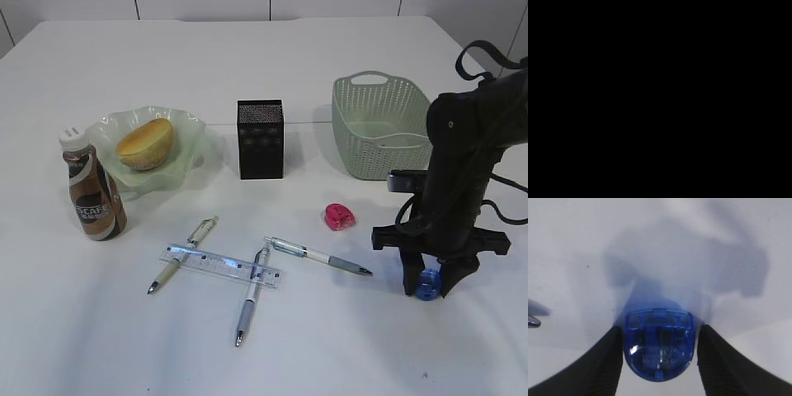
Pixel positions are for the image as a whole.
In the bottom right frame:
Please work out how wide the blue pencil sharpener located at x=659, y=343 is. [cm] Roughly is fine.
4
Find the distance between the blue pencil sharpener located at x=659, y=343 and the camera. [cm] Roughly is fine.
10
